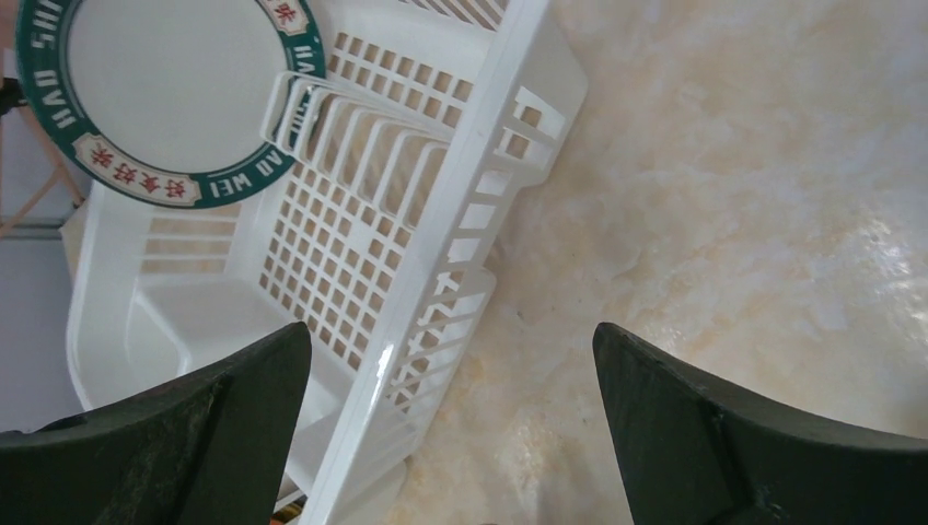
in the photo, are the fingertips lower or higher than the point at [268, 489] The fingertips are higher in the photo.
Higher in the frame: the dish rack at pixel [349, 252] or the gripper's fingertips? In the frame, the dish rack at pixel [349, 252] appears higher than the gripper's fingertips.
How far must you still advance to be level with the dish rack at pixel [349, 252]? 19.1 centimetres from the fingertips.
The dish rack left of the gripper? Yes.
